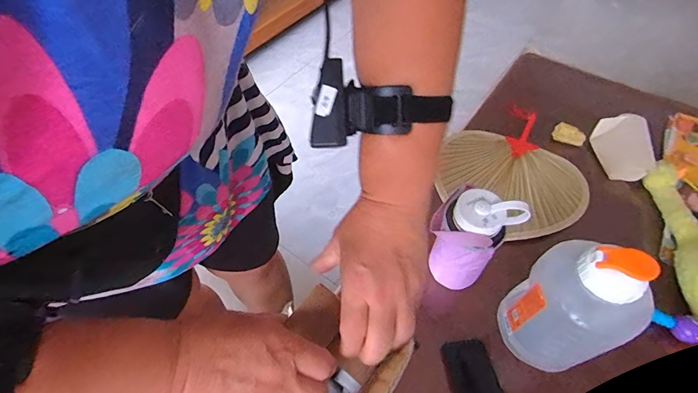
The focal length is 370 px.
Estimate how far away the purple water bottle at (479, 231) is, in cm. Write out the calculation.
Edge pixels: (520, 201), (445, 288)
Real size ≈ 17.4 cm
Size in pixels = √((520 − 445)² + (288 − 201)²) = 115 px
Depth = focal length × real size / size in pixels = 370 × 17.4 / 115 = 56.0 cm
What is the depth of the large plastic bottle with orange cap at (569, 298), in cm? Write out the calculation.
Edge pixels: (498, 306), (655, 306)
Real size ≈ 20.2 cm
Size in pixels = 655 − 498 = 157 px
Depth = focal length × real size / size in pixels = 370 × 20.2 / 157 = 47.6 cm
